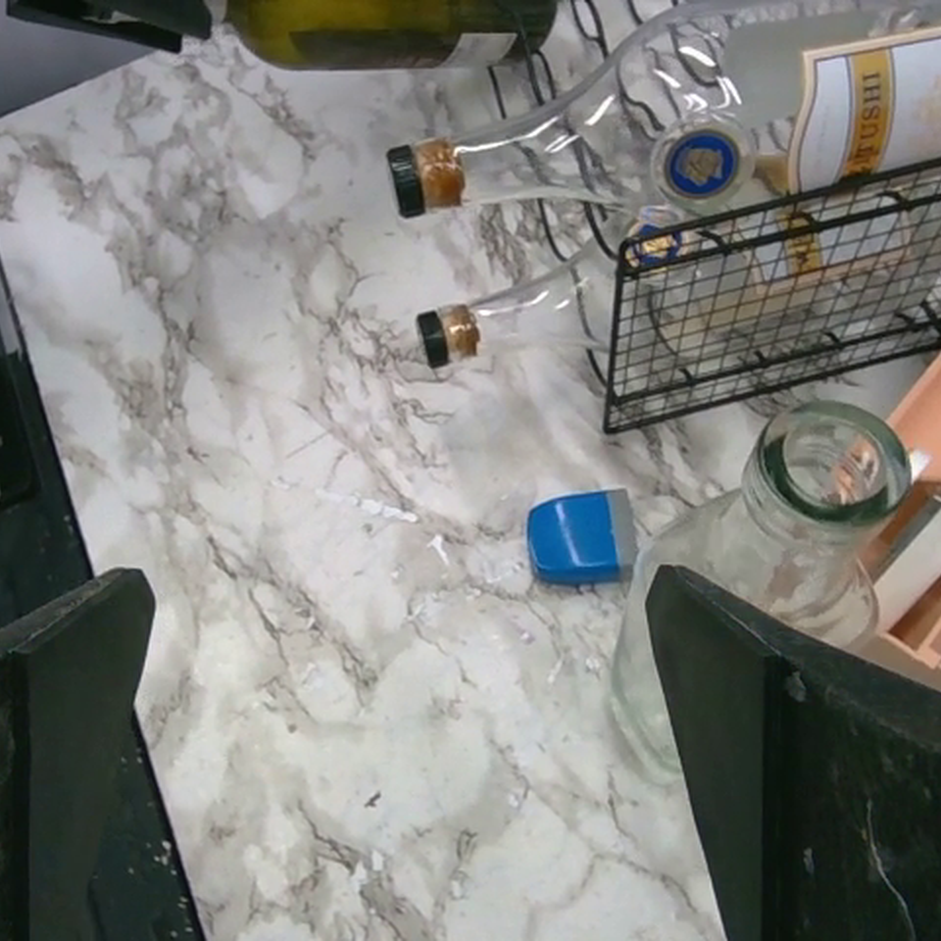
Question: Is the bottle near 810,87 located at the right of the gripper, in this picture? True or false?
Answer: true

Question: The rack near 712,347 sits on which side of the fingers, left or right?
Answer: right

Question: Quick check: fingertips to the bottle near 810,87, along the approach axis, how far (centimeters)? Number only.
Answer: 22.6

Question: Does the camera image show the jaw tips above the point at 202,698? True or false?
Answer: true

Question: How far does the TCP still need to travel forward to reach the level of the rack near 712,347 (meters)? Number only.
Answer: 0.262

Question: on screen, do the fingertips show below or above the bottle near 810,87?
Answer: below

